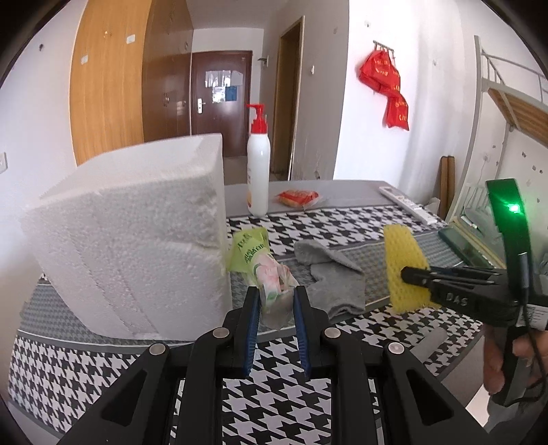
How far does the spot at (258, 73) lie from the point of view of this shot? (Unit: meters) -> about 2.82 metres
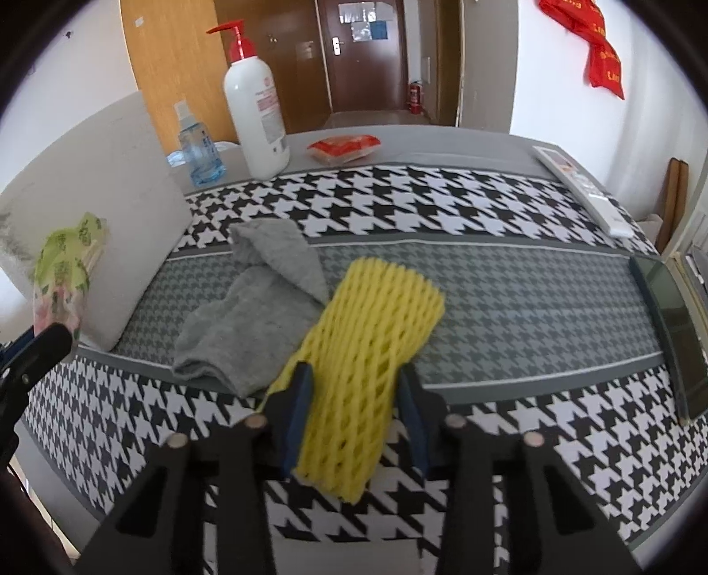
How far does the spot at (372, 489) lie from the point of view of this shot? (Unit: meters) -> about 0.10 metres
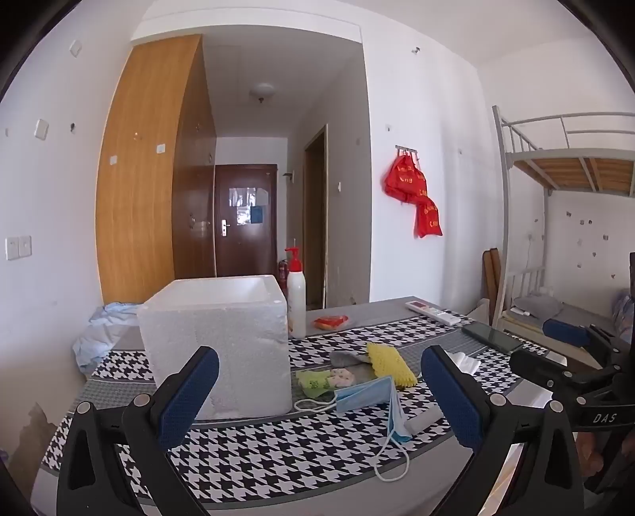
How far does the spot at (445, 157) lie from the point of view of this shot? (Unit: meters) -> about 1.68 metres
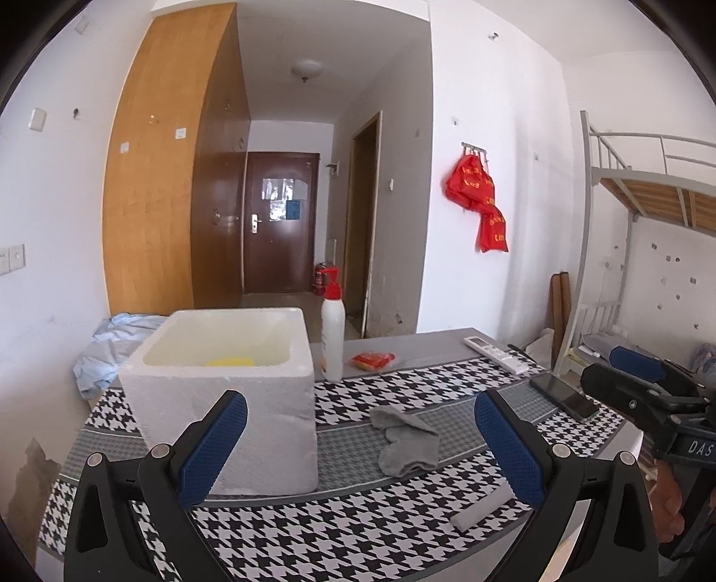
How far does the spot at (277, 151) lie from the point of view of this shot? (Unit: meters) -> about 3.27 metres
